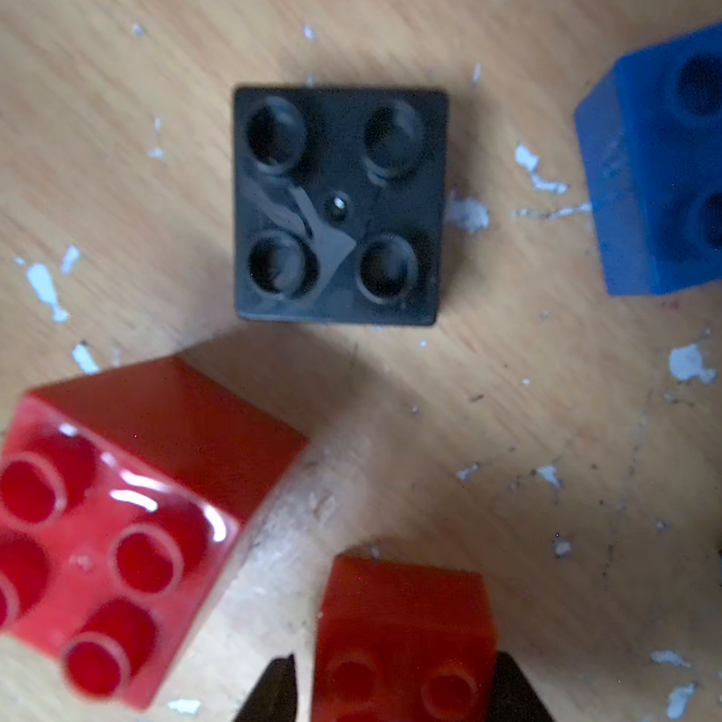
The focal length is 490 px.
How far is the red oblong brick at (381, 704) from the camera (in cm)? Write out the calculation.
Real span ≈ 2.9 cm
Edge pixels: (311, 699), (487, 713)
Apparent span = √((487 − 311)² + (713 − 699)²) = 177 px
Depth = focal length × real span ÷ apparent span = 490 × 2.9 ÷ 177 = 8.0 cm
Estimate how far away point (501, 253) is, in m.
0.089
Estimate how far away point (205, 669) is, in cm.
10.9
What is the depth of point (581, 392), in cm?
9.3
